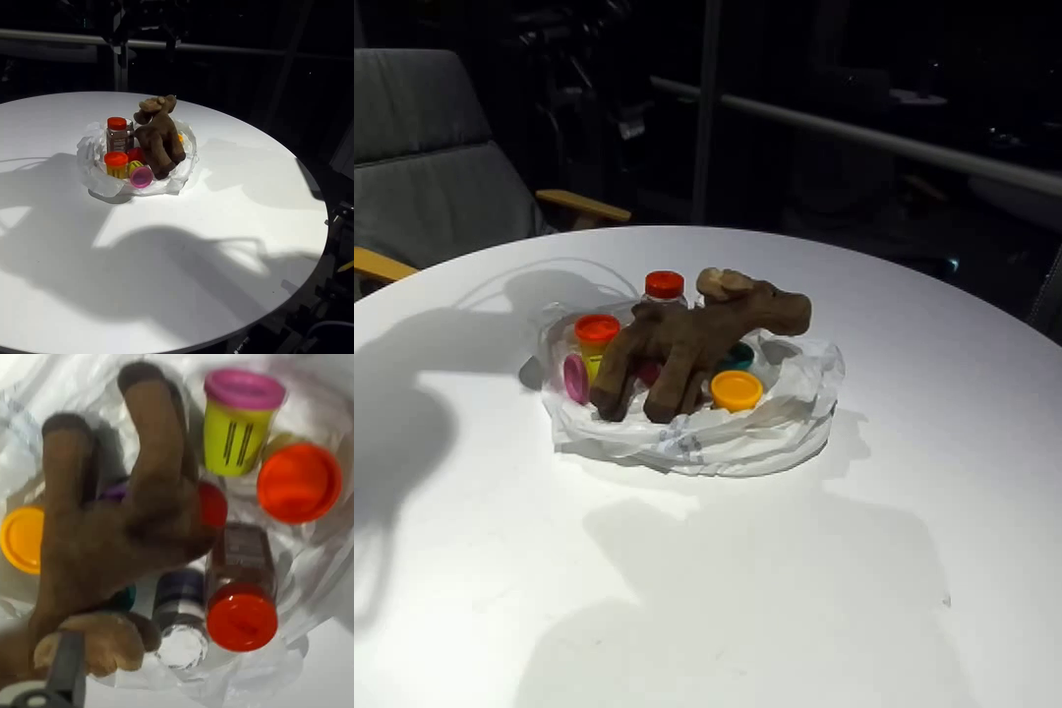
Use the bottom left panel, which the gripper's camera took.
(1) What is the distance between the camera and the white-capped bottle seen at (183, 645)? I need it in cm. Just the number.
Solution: 37.4
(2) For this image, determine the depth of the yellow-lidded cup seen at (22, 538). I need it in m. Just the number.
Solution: 0.378
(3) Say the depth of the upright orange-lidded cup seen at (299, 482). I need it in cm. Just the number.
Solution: 33.2
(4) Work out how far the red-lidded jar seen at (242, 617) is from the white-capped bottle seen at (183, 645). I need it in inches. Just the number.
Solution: 2.4
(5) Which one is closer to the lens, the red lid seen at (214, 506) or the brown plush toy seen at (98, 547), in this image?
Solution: brown plush toy
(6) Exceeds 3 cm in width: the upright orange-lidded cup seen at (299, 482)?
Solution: Yes.
